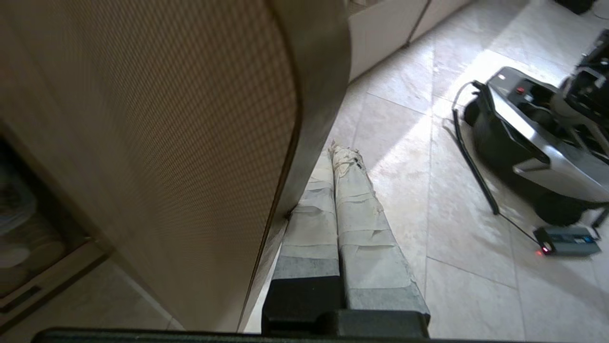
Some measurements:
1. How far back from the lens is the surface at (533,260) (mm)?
1077 mm
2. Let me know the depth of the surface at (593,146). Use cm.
103.7 cm
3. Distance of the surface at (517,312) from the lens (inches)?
37.6 in
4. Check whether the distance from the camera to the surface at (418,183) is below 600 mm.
no
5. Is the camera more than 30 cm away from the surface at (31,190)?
yes
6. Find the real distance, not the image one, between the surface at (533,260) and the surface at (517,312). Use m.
0.228 m
